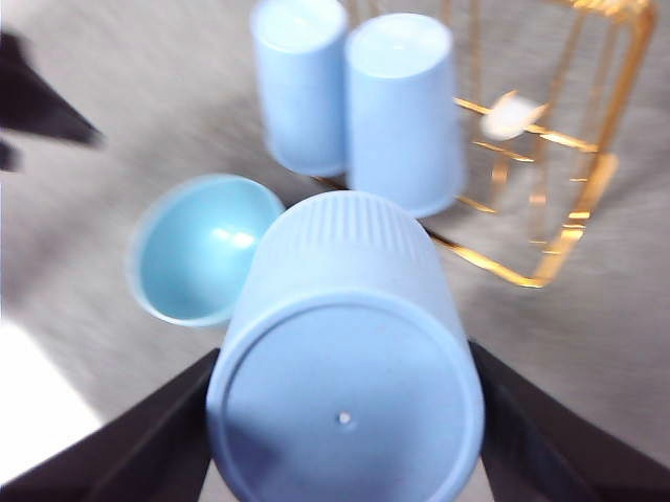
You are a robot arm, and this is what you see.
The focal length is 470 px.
Input: Estimate depth: the cup at column 344, row 366.
Output: 8.8 cm.
Input: Estimate depth: the surface at column 450, row 65.
Output: 25.8 cm.
Input: Estimate depth: the surface at column 168, row 281.
Output: 36.2 cm.
